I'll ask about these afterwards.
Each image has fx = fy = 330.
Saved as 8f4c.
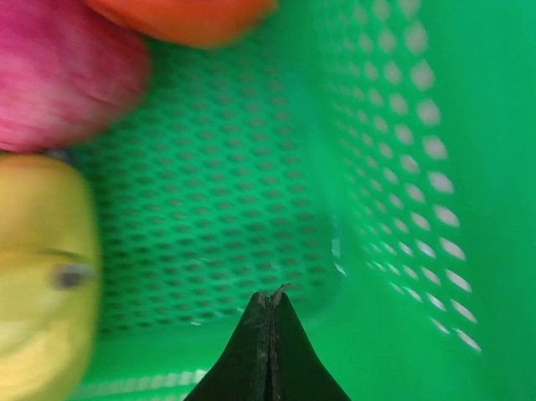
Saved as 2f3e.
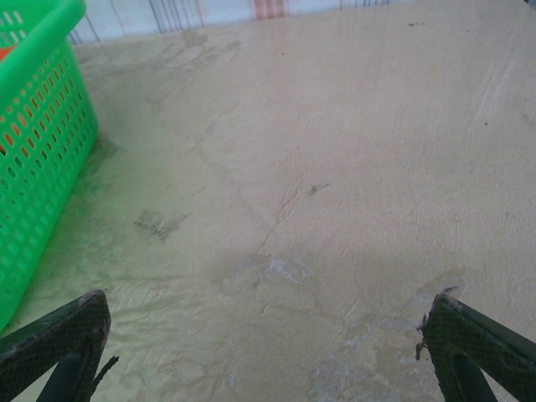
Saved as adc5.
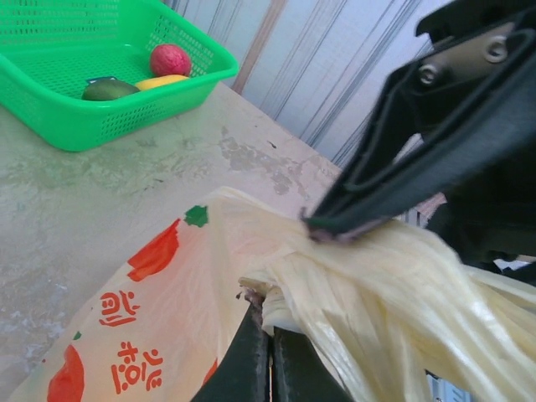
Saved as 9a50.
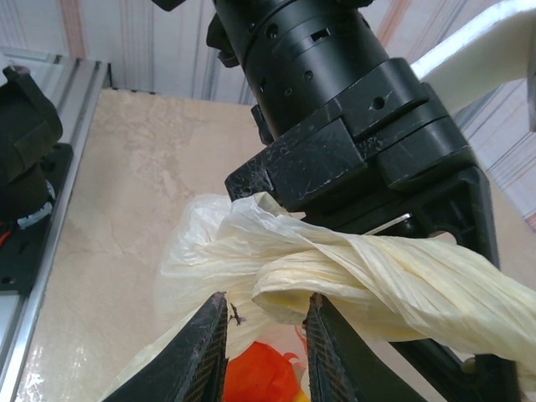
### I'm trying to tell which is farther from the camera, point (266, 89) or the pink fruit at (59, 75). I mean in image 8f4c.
point (266, 89)

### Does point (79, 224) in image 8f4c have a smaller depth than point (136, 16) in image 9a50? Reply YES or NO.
YES

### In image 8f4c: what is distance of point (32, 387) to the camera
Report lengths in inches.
around 5.1 inches

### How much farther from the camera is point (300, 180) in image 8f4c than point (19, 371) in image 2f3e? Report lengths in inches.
3.3 inches

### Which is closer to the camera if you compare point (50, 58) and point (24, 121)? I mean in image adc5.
point (24, 121)

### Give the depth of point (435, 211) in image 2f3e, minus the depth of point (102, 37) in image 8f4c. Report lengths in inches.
3.1 inches

